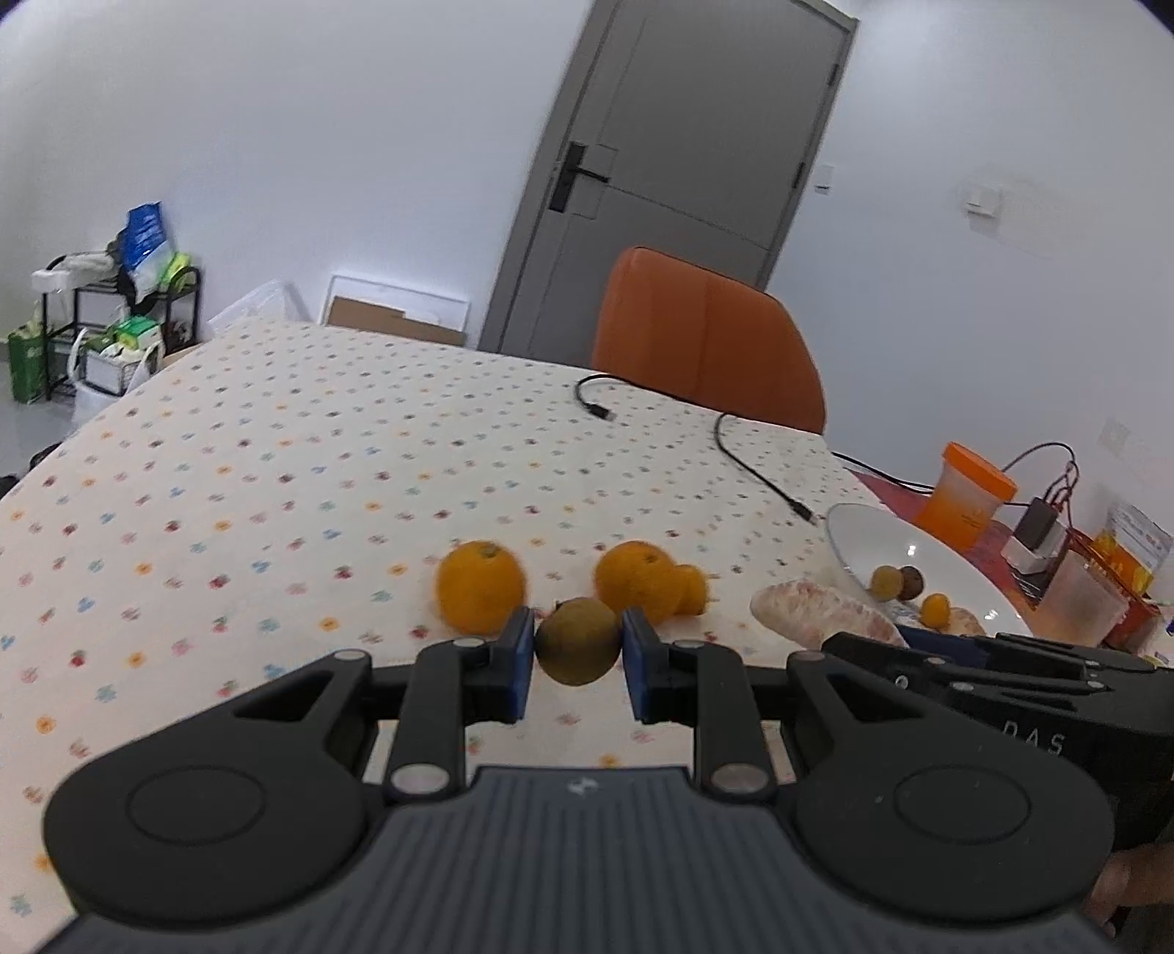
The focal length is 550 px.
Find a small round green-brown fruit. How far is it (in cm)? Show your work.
Position in the image: (577, 643)
Endpoints: (547, 674), (611, 610)
Size in the image = sqrt((611 - 547)**2 + (674 - 610)**2) = 91 px
Real size ~ 2.5 cm
Depth = focal length * real size / size in the image = 550 * 2.5 / 91 = 15.1 cm
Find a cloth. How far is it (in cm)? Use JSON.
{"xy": [263, 511], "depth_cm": 23.9}
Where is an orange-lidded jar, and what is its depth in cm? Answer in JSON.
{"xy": [972, 488], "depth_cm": 48.5}
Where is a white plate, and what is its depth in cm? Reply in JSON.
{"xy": [866, 538], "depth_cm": 39.7}
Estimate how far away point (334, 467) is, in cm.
29.3
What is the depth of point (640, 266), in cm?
67.1
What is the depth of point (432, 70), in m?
1.259
